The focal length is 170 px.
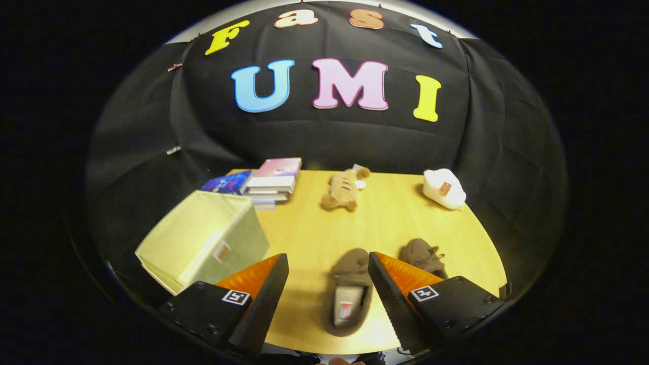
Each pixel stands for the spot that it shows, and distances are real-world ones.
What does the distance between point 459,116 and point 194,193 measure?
4.138 ft

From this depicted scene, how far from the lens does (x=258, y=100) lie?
640 mm

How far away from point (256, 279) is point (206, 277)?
0.165 metres

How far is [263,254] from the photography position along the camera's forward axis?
0.358 metres

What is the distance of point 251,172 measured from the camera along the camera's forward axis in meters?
0.626

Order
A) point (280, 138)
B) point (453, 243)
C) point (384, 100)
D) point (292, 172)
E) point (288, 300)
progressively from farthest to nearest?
1. point (280, 138)
2. point (384, 100)
3. point (292, 172)
4. point (453, 243)
5. point (288, 300)

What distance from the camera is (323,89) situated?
623 millimetres

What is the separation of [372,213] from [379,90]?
632mm

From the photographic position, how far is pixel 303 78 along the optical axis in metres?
0.587

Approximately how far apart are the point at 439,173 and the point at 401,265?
55.8cm

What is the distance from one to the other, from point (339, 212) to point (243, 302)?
471 millimetres

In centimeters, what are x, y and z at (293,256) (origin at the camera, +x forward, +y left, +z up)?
(36.2, 8.4, -18.6)

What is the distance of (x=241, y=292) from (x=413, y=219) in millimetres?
526

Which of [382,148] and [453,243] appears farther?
[382,148]

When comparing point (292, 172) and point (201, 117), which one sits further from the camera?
point (201, 117)

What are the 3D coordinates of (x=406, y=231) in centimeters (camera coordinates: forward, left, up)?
(42.9, -22.5, -14.2)

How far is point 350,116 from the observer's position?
70.1cm

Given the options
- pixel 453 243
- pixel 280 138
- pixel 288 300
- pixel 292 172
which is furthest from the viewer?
pixel 280 138

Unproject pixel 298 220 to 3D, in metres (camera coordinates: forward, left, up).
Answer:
(0.484, 0.091, -0.109)

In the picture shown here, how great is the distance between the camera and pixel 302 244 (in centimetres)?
39.9

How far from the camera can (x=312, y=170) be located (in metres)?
0.866

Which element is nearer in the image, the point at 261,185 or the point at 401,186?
the point at 261,185

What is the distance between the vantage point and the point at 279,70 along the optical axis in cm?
55.3
